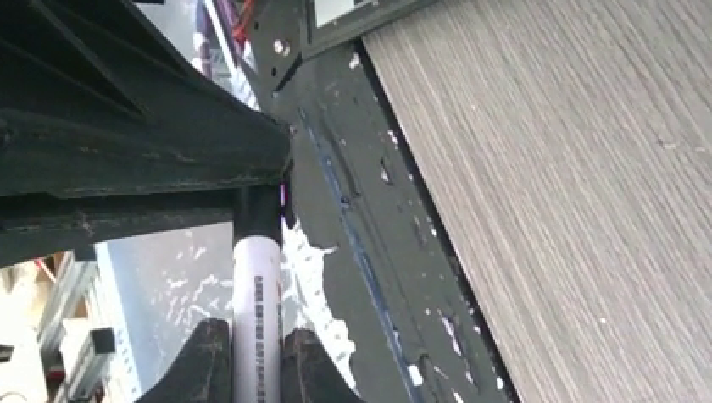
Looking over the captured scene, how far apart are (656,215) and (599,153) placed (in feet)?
0.114

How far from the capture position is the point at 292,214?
18.75 inches

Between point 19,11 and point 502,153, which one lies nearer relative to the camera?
point 19,11

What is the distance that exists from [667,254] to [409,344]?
0.154 m

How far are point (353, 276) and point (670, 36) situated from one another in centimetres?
21.4

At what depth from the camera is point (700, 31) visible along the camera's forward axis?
27.0 cm

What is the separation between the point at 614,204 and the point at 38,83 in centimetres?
23.3

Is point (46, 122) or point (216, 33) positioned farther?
point (216, 33)

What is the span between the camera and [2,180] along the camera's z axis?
0.109m

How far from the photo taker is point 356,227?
43.1 centimetres

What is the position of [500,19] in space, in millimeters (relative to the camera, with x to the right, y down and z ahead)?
(63, -81, 342)

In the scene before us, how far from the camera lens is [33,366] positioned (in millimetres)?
977

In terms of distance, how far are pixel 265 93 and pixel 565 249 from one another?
254 millimetres

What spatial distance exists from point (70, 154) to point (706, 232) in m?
0.228

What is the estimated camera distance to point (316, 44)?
1.391 ft

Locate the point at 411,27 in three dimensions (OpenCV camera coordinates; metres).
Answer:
(0.027, -0.089, 0.390)

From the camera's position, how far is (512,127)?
1.107 feet

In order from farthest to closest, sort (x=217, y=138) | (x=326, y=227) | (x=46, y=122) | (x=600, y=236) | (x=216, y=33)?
(x=216, y=33), (x=326, y=227), (x=600, y=236), (x=217, y=138), (x=46, y=122)

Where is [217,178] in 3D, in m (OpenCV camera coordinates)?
(-0.028, -0.005, 0.148)

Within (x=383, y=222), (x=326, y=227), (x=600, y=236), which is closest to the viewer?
(x=600, y=236)

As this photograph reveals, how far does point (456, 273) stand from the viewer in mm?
368

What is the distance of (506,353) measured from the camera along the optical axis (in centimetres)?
34.3

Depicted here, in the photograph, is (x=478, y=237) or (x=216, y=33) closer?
(x=478, y=237)
